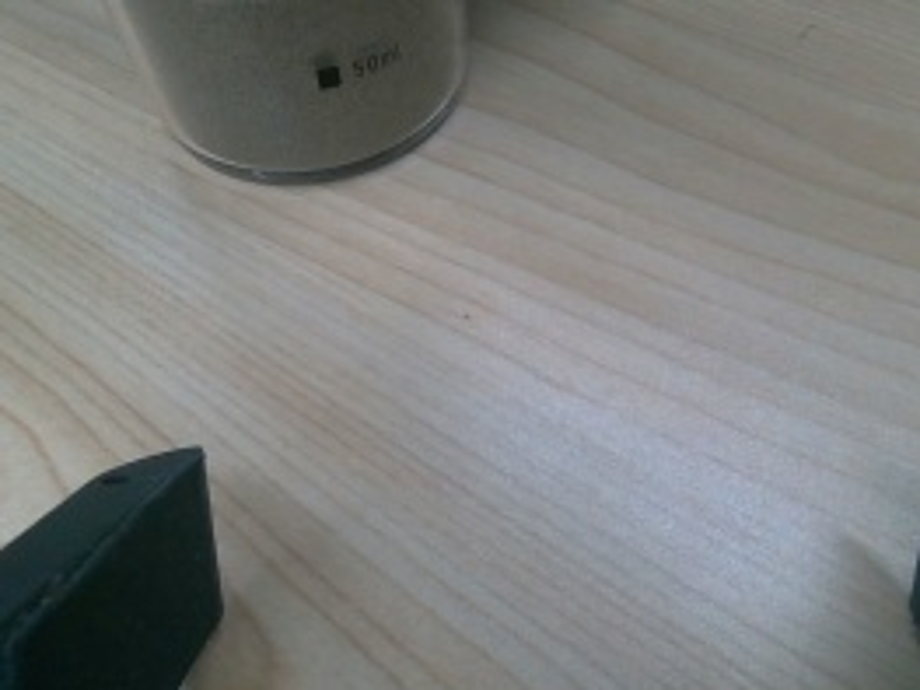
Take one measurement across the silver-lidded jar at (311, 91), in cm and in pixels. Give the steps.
Actual span ≈ 6.2 cm
Edges: (159, 91), (456, 91)
Apparent span = 456 - 159 = 297 px
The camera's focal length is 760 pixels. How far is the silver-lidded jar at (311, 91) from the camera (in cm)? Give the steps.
Depth = focal length · actual span / apparent span = 760 · 6.2 / 297 = 15.9 cm
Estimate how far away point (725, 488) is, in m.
0.131
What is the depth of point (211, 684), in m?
0.114
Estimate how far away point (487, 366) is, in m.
0.144
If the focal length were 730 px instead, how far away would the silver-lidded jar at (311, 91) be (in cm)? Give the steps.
Depth = focal length · actual span / apparent span = 730 · 6.2 / 297 = 15.2 cm
